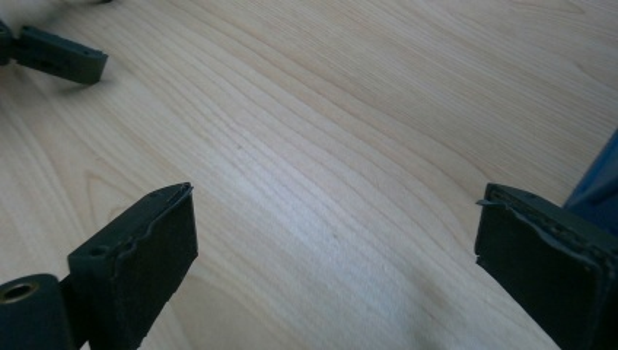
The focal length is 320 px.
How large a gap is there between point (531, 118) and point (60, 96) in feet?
0.901

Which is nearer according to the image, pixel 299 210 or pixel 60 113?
pixel 299 210

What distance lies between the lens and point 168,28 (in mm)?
226

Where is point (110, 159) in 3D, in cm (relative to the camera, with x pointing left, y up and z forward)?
(10.7, 0.8, 16.9)

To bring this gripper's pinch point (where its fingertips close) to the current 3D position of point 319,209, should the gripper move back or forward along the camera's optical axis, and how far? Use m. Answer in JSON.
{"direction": "forward", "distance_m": 0.034}

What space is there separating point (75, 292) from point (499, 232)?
0.096 meters

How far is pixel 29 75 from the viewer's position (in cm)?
21.0

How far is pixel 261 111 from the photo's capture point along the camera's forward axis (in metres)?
0.179

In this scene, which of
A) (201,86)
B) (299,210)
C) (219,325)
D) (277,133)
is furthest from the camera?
(201,86)

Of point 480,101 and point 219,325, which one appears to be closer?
point 219,325

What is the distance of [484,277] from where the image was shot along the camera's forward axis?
0.414ft

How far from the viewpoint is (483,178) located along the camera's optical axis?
0.148 metres

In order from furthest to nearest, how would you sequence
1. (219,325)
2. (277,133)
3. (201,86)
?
(201,86) → (277,133) → (219,325)

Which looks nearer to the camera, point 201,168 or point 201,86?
point 201,168

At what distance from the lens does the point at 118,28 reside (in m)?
0.231

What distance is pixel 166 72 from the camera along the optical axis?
0.665 ft

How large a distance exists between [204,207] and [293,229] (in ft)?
0.146

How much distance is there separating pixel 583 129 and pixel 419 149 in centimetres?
8.4

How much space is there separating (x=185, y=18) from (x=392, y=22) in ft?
0.487

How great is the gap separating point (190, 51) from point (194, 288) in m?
0.155

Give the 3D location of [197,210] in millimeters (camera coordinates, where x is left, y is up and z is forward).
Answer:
(52, -17, 150)

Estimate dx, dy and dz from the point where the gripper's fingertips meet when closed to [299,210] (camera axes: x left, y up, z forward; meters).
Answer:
(0.013, -0.010, 0.034)

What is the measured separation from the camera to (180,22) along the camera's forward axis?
0.750 ft

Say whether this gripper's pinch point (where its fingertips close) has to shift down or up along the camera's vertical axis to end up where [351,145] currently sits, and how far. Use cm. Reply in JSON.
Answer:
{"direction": "up", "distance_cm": 2.2}

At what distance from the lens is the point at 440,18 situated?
20.9 centimetres

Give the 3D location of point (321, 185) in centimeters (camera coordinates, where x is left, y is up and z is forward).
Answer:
(-0.6, -0.5, 15.2)

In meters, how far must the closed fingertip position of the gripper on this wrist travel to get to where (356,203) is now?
0.037
